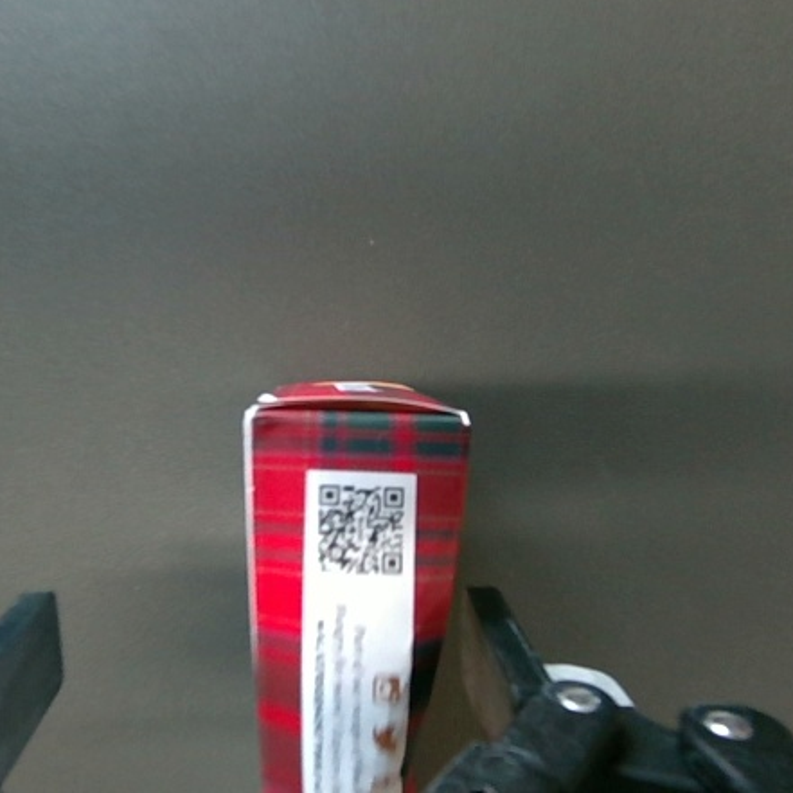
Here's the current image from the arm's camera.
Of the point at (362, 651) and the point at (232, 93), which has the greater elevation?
The point at (362, 651)
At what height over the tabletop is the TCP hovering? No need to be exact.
About 65 mm
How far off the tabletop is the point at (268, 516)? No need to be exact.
About 92 mm
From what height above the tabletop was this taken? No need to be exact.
About 228 mm
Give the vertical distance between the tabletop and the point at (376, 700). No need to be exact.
About 95 mm
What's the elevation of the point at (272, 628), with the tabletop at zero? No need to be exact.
About 91 mm
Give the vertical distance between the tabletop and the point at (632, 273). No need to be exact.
About 0 mm
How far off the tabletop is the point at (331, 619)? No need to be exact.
About 96 mm
